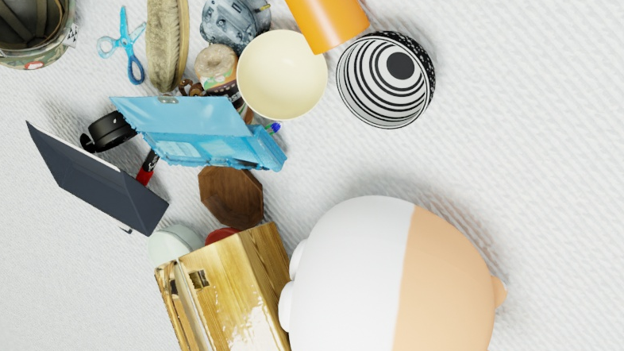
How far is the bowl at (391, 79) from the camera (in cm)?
88.4
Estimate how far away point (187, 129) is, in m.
1.052
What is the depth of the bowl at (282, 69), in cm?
97.3
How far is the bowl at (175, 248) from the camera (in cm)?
129.0
